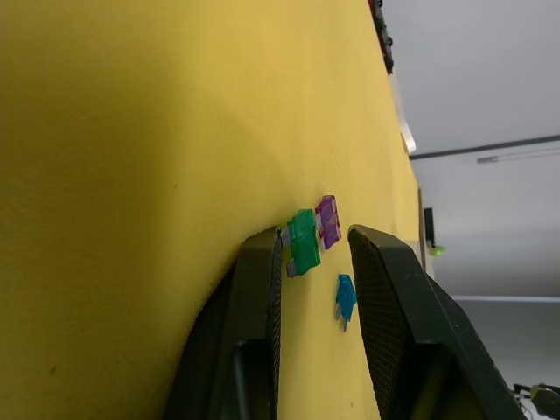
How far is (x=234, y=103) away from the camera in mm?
89

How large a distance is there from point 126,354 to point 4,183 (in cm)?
3.1

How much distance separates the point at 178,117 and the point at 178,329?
42mm

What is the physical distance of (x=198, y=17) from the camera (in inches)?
3.12

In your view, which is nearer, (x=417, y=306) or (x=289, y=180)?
(x=417, y=306)

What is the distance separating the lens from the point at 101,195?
0.176ft

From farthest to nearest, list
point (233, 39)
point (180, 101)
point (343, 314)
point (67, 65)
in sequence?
point (343, 314), point (233, 39), point (180, 101), point (67, 65)

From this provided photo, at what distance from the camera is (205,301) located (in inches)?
2.79

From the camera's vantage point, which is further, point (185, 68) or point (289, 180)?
point (289, 180)

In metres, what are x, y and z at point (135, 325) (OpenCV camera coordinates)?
(-0.024, 0.019, 0.057)

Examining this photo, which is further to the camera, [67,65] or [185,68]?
[185,68]

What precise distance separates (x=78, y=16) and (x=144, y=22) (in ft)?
0.047

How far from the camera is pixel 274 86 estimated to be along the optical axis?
114mm

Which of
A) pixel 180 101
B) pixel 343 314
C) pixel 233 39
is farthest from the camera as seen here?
pixel 343 314

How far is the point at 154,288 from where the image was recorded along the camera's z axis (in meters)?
0.061

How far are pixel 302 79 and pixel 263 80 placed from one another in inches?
1.50

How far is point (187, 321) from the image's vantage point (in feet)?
0.216

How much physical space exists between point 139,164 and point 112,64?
0.017 meters

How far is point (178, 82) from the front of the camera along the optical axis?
0.071 metres

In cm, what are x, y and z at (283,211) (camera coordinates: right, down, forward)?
(0.1, 0.1, 11.2)

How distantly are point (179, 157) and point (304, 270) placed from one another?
0.056 meters

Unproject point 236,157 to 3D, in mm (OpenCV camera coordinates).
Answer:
(-11, -13, 88)

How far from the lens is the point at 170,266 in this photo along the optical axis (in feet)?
0.210
